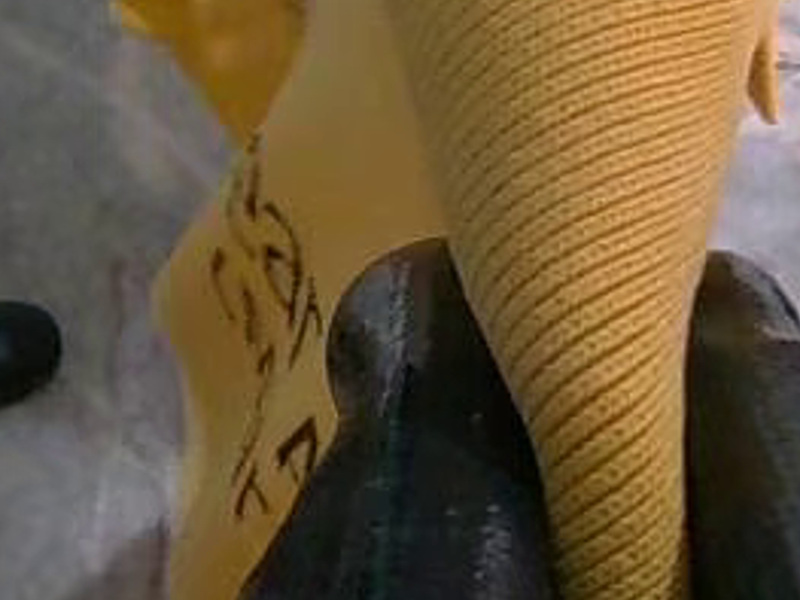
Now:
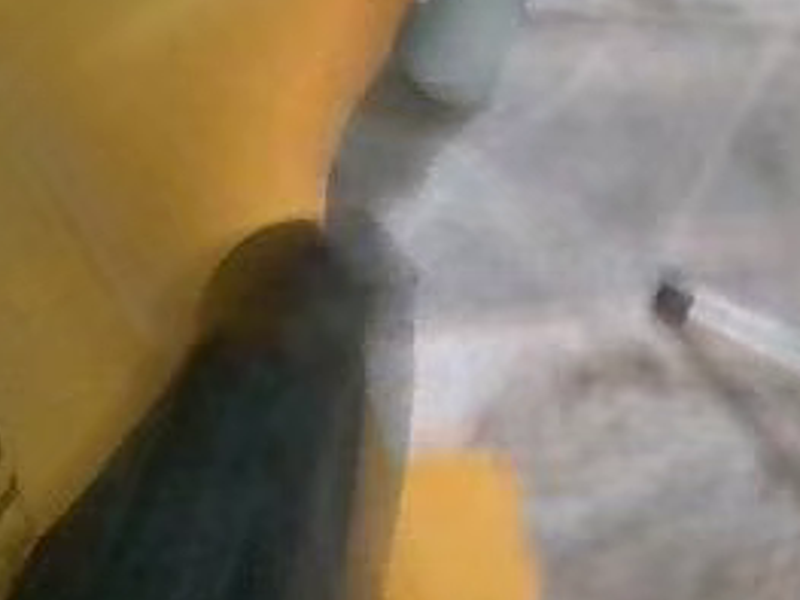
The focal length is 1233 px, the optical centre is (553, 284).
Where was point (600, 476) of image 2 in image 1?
hidden
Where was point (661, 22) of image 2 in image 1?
out of view
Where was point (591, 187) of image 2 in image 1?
[751, 229]
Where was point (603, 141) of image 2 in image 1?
[767, 185]
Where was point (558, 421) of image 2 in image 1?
hidden
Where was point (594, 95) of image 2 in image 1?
[762, 139]
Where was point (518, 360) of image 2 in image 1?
hidden
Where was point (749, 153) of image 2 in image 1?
out of view
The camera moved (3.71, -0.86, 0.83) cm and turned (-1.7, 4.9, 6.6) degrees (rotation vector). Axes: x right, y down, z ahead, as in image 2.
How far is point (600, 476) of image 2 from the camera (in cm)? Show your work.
Match in image 1: hidden, so can't triangulate
Estimated depth: about 90.3 cm
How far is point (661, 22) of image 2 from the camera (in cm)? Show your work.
Match in image 1: out of view, so can't triangulate
Estimated depth: about 110.7 cm
